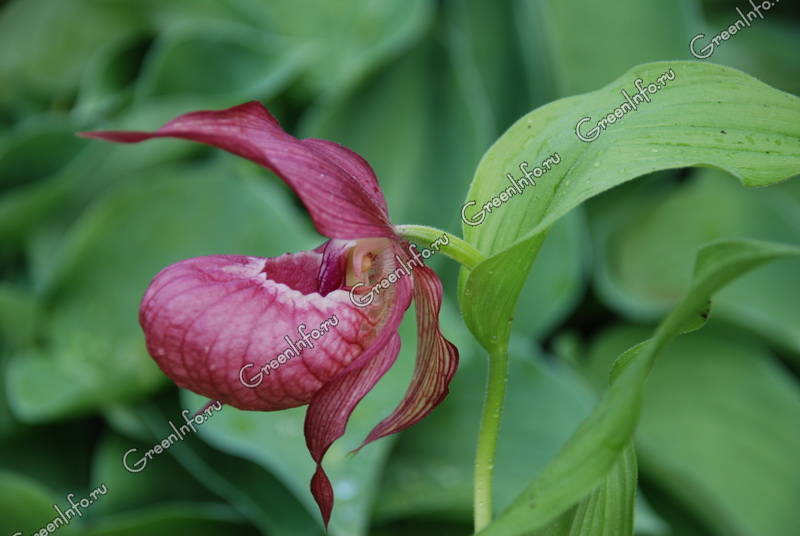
(1) How long is the veined pink petal at (288, 159) please (millimetres)? Just the number.
Solution: 60
